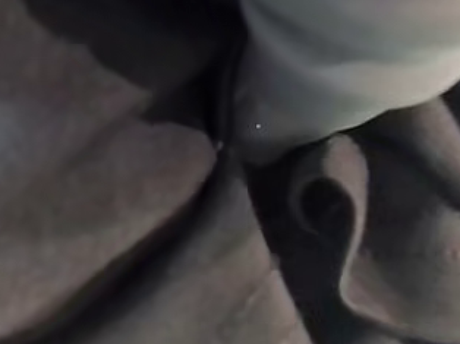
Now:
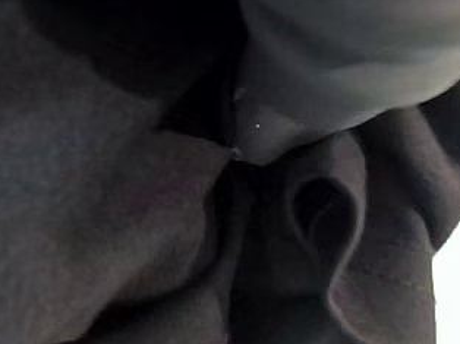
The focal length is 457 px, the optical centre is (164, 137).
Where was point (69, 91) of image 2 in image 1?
moved
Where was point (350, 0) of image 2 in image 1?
on the gripper
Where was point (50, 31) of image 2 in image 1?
moved
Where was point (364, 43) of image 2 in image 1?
on the gripper
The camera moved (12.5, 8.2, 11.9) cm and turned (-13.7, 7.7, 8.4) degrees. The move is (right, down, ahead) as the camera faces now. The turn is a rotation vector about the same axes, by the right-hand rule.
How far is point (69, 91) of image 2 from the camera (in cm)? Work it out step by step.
Match in image 1: it moved, so can't triangulate
Estimated depth ≈ 7.4 cm
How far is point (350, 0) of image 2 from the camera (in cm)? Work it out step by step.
Match in image 1: it moves with the camera, so can't triangulate
Estimated depth ≈ 6.4 cm
